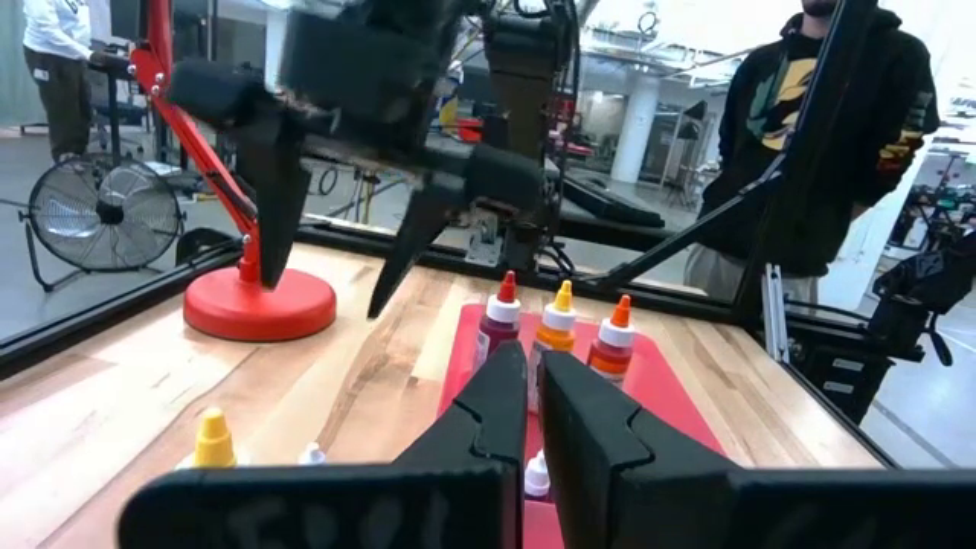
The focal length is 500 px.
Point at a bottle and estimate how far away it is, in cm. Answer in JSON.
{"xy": [499, 321], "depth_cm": 43.5}
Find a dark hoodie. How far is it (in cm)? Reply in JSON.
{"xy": [886, 116], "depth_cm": 88.5}
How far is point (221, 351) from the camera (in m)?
0.466
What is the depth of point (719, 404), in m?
0.562
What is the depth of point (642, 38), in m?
4.049
